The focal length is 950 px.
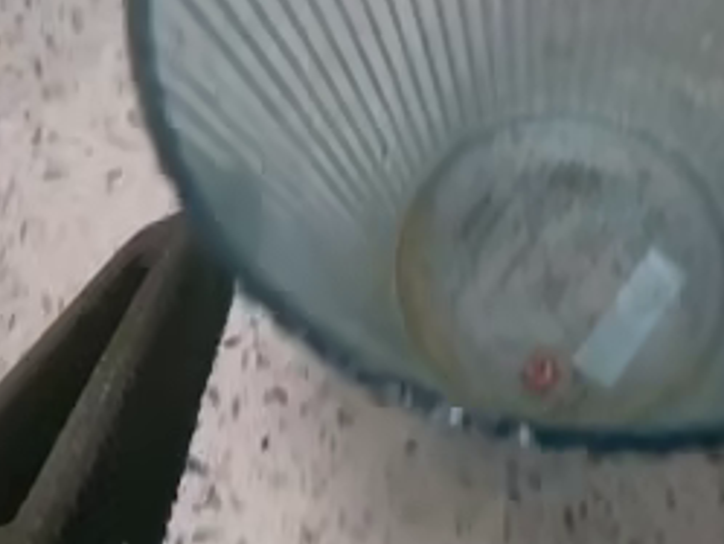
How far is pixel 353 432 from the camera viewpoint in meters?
0.180

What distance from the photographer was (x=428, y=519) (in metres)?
0.173

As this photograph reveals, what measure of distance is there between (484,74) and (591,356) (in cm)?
5.3

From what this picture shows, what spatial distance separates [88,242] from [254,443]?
5.4 cm

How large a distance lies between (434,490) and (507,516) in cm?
1.4

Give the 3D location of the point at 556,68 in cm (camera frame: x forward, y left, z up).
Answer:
(16.1, -3.4, 3.5)

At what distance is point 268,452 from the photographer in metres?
0.181

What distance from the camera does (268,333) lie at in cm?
18.7

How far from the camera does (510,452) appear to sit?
17.4 cm

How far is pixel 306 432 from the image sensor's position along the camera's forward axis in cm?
18.1

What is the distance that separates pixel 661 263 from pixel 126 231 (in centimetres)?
10.6

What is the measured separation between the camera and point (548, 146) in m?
0.173

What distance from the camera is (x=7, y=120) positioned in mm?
209

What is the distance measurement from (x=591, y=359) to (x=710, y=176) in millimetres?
39

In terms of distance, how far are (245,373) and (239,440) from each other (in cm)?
1.3

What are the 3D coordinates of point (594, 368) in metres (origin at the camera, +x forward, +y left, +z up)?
(0.166, -0.042, -0.017)

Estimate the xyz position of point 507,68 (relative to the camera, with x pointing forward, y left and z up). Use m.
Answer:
(0.160, -0.025, 0.035)

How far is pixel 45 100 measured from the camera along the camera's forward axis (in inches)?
8.22
